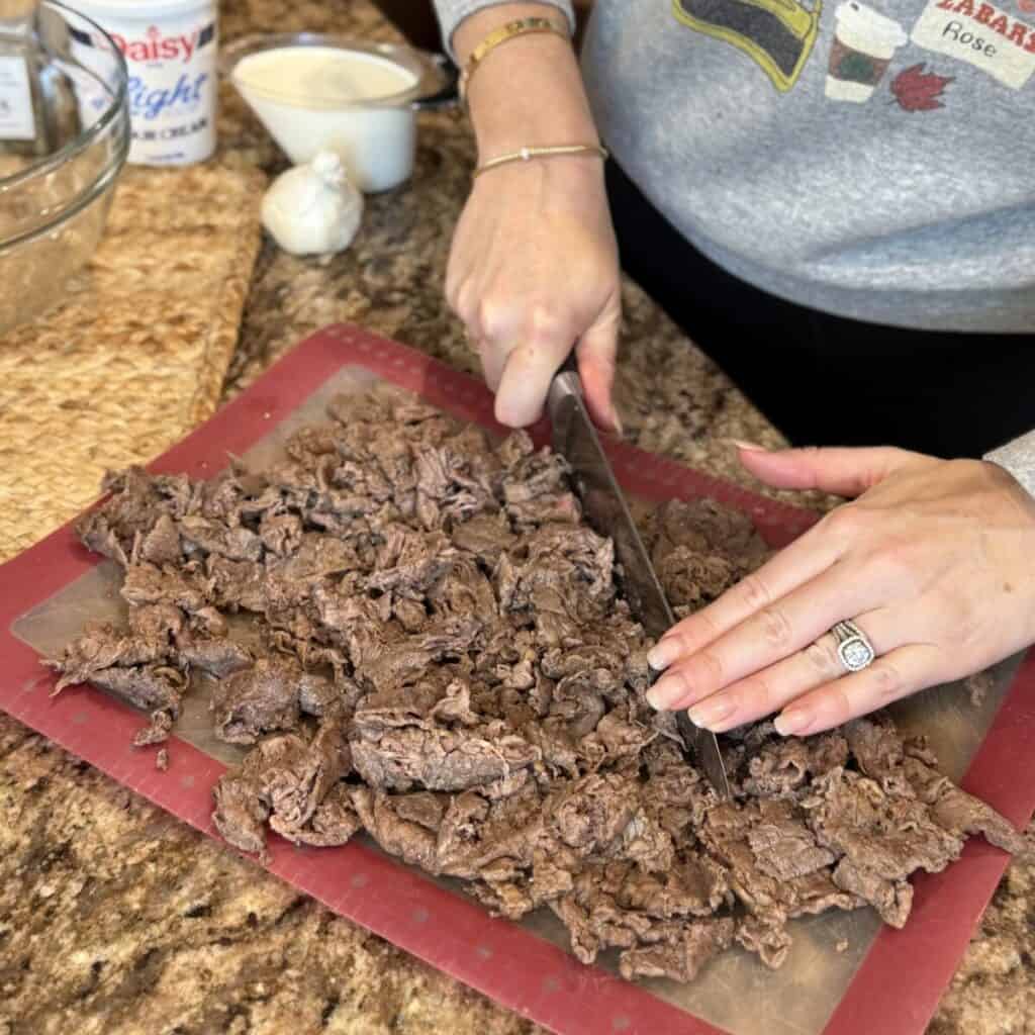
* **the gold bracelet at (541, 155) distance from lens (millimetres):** 811
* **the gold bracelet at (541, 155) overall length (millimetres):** 57
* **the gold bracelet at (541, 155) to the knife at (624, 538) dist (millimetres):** 171
